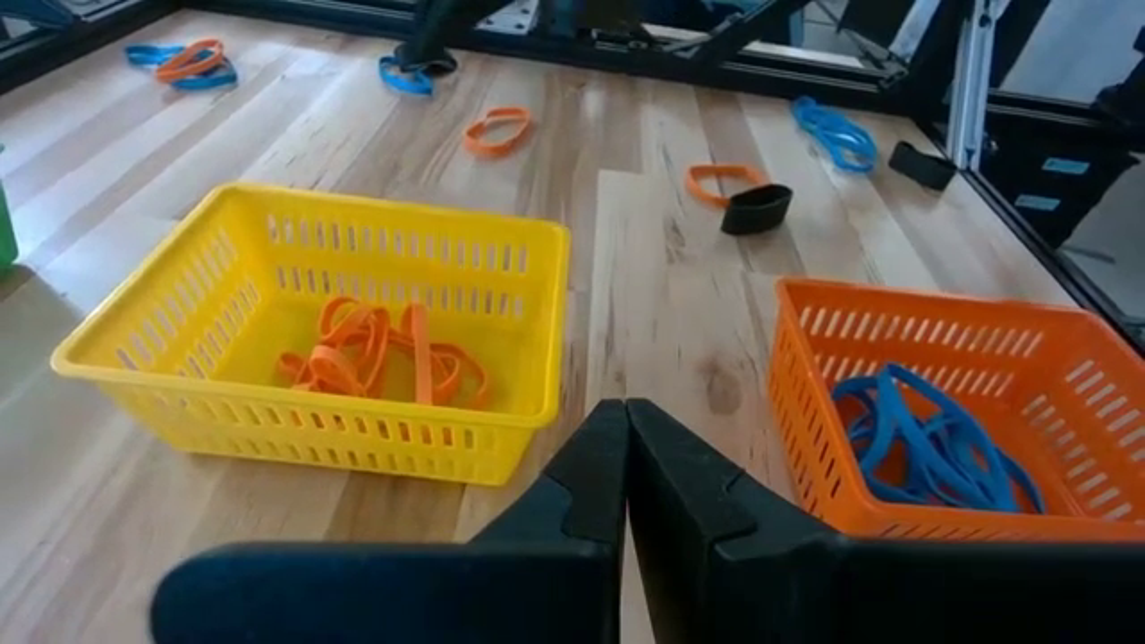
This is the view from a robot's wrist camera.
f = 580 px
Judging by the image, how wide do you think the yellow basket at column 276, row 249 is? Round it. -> Best guess: 15 cm.
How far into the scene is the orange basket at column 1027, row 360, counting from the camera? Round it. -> Maybe 27 cm.
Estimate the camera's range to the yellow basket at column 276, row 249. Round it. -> 26 cm, roughly.
